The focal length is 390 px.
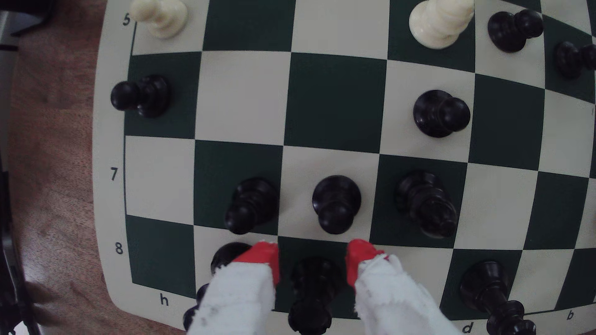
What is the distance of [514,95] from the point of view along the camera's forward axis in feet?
0.437

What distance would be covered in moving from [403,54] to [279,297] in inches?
4.37

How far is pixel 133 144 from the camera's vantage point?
0.487 ft

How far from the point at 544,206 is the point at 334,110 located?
0.336ft

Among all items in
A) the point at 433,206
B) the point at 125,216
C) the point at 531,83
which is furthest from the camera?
the point at 125,216

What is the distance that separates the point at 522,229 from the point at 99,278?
209 mm

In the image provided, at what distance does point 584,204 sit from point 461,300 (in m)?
0.079

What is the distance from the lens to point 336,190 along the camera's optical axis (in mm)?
137

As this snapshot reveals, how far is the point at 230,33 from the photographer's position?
0.138 metres

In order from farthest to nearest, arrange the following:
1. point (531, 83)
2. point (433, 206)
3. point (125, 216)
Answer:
point (125, 216), point (531, 83), point (433, 206)

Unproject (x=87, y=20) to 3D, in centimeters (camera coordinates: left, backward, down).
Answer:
(11.2, -14.2, -7.7)

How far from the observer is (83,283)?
16.8 cm

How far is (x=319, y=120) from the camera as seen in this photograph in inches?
5.56

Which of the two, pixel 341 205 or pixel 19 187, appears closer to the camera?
pixel 341 205

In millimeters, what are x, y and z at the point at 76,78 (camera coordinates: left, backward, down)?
(115, -146, -47)

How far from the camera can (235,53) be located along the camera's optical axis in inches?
5.48

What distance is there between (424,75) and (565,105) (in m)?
0.071

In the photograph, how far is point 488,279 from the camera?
0.138 meters

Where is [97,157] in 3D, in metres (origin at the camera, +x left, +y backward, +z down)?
(0.100, -0.151, -0.008)

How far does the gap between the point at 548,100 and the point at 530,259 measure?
7.3 cm

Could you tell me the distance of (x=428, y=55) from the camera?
0.134m

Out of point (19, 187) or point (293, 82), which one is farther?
point (19, 187)
